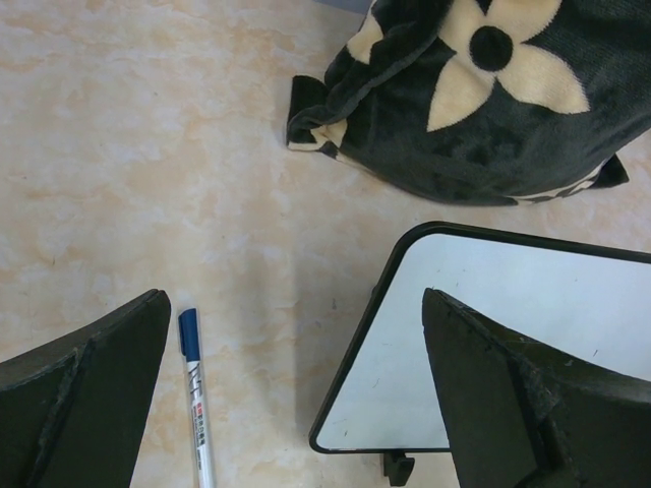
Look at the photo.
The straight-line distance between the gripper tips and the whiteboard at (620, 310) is 27.6 centimeters.
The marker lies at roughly 34.7 centimeters from the camera.
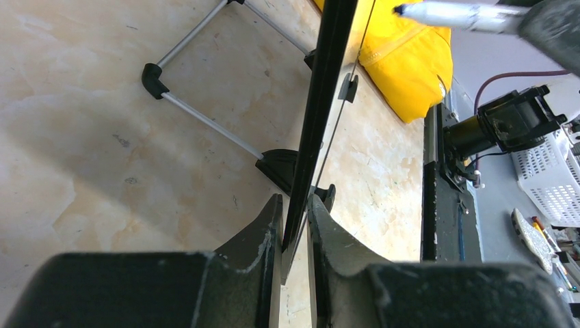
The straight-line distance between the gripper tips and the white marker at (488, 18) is 11.2 centimeters.
